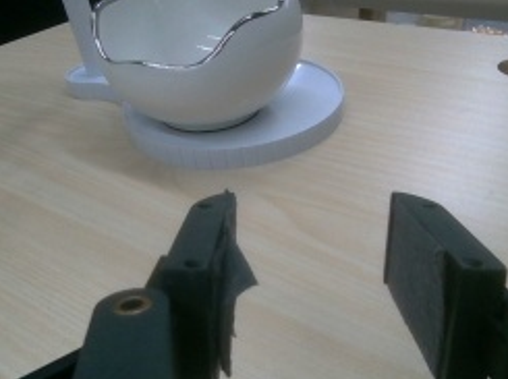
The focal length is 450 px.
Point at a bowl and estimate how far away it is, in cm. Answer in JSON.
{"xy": [195, 27], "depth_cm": 33.8}
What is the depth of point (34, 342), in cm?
19.4
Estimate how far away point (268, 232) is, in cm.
24.2
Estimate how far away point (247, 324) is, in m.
0.196
